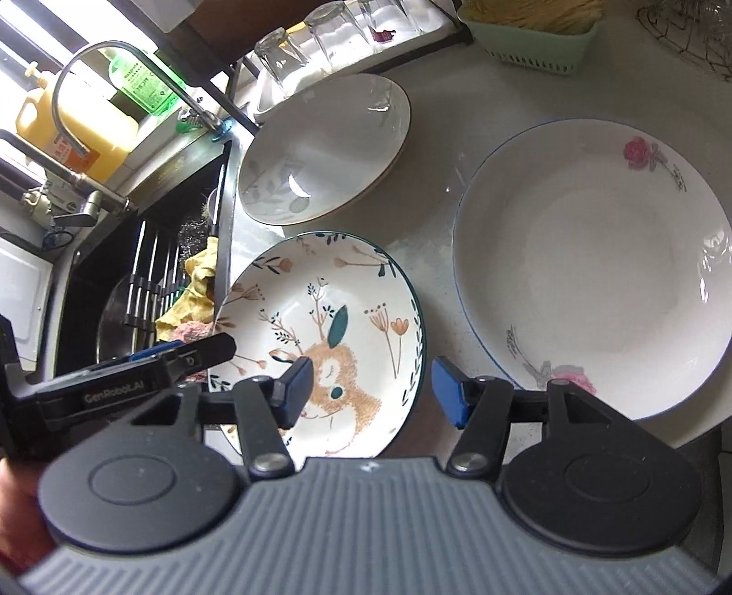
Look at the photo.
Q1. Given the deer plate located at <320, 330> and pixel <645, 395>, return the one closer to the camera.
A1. Pixel <645, 395> is in front.

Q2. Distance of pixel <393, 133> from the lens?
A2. Roughly 288mm from the viewpoint.

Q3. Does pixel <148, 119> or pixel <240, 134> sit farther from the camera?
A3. I think pixel <148, 119>.

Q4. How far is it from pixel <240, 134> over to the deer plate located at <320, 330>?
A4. I get 333mm.

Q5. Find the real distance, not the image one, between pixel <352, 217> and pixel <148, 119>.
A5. Estimated: 614mm.

